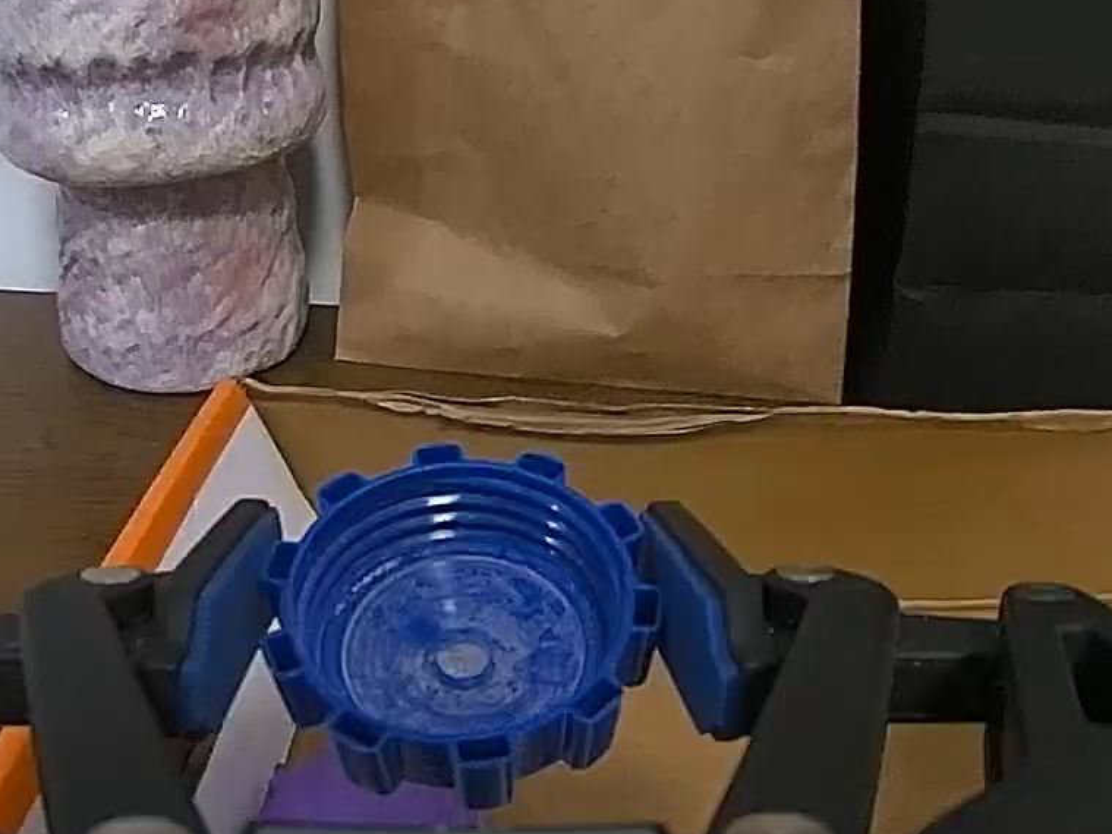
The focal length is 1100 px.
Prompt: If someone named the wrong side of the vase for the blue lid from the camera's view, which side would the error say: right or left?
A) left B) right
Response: A) left

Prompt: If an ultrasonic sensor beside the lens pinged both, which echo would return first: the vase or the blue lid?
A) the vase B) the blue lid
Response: B) the blue lid

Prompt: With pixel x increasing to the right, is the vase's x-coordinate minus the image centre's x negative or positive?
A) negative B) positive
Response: A) negative

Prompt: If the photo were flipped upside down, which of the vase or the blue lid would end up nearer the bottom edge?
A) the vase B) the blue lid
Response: A) the vase

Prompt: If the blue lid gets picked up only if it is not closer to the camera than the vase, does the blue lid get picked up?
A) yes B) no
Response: B) no

